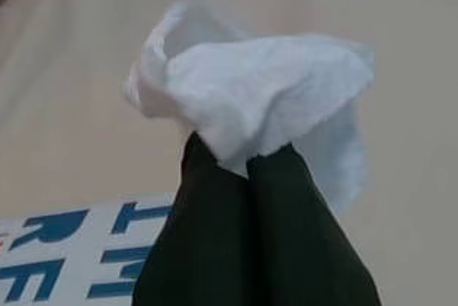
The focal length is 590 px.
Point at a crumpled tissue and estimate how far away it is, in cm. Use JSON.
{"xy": [253, 83], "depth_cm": 9.1}
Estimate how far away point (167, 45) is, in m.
0.105
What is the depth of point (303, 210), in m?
0.073
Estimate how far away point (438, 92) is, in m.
0.300
